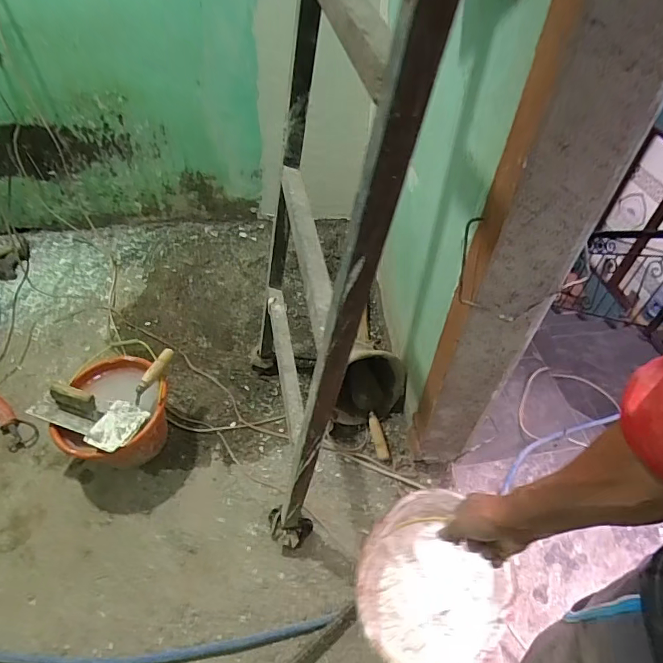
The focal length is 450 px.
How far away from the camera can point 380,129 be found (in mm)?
384

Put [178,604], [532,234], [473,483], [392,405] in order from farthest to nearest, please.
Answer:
[473,483]
[392,405]
[178,604]
[532,234]

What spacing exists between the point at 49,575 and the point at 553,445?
1.611m

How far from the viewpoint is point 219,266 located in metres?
1.806

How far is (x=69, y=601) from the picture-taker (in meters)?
1.032

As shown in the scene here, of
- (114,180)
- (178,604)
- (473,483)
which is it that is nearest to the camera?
(178,604)

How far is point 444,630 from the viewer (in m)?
0.752

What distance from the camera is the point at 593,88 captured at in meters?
0.516

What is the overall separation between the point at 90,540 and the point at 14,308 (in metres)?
0.953

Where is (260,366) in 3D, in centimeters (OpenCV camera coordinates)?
(-22.2, 10.9, 141.4)

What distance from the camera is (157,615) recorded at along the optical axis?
101.5 cm

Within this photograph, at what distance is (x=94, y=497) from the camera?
1181 mm

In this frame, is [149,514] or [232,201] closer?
[149,514]

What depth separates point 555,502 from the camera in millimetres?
483

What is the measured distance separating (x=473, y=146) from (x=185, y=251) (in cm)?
137.8

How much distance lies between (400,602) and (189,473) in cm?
67.2

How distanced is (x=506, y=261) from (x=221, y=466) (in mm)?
915

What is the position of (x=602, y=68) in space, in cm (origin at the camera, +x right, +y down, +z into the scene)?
(29.9, -29.0, 50.0)

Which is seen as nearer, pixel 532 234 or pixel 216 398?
pixel 532 234

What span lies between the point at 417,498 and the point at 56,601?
0.859 metres

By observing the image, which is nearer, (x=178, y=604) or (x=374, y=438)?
(x=178, y=604)

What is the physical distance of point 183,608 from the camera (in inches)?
40.33

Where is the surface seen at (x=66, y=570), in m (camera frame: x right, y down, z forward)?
(-0.627, 0.566, 1.074)
